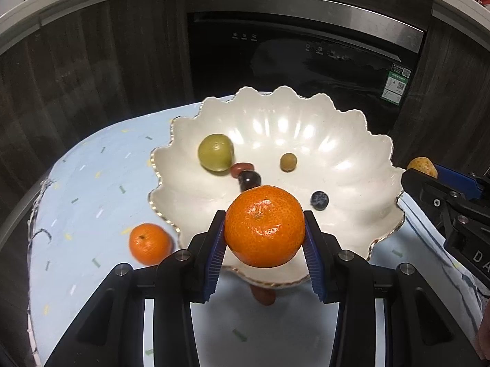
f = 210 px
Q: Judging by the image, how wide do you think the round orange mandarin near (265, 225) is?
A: About 4.1 cm.
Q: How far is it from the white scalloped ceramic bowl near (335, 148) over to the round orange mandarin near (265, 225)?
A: I'd say 23.3 cm.
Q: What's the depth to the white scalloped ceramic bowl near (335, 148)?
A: Approximately 29.5 cm.
